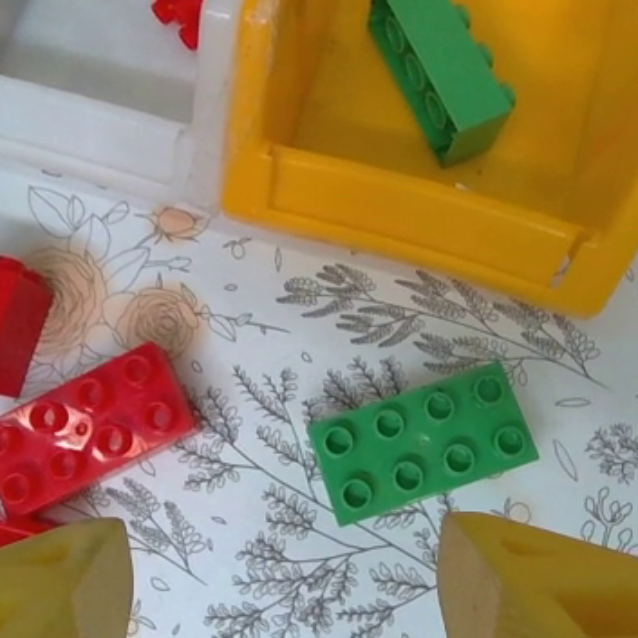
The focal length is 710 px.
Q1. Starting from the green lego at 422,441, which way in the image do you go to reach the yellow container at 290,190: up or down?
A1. up

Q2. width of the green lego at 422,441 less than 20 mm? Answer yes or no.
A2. no

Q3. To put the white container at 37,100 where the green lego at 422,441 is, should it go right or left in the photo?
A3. right

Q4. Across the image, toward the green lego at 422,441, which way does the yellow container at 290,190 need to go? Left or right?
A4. right

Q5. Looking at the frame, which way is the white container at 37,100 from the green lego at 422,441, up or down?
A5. up

